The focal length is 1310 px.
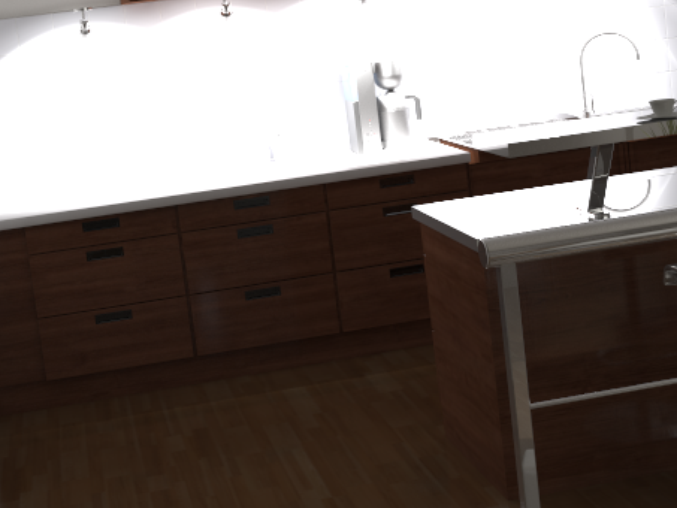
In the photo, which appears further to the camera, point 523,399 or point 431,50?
point 431,50

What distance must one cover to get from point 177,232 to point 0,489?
1.30m

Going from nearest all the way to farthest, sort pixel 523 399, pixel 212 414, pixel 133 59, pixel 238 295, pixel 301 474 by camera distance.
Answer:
1. pixel 523 399
2. pixel 301 474
3. pixel 212 414
4. pixel 238 295
5. pixel 133 59

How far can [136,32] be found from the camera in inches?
225

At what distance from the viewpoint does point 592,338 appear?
3903 mm

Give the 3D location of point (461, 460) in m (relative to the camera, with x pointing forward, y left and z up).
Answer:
(4.28, -0.39, -0.66)

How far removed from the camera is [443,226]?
4.07 m

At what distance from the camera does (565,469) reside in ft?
13.0

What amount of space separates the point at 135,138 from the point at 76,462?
5.58 feet

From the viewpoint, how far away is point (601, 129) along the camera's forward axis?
11.9 feet

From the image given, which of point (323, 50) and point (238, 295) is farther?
point (323, 50)

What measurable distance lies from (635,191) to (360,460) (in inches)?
49.1

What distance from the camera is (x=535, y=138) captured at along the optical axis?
11.8 feet

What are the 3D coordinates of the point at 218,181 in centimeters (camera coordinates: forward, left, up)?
(548, 50, 31)

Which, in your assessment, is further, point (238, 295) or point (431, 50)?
point (431, 50)

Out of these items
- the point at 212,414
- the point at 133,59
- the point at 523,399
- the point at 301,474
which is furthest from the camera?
the point at 133,59

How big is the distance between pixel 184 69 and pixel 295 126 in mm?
560

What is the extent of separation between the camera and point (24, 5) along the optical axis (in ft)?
18.4

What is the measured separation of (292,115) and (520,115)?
3.59 feet

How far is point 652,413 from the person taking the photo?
13.1 ft

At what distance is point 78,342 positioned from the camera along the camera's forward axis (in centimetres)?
527

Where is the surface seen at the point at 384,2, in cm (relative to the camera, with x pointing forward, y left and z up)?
(595, -21, 116)

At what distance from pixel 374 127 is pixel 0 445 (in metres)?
2.11
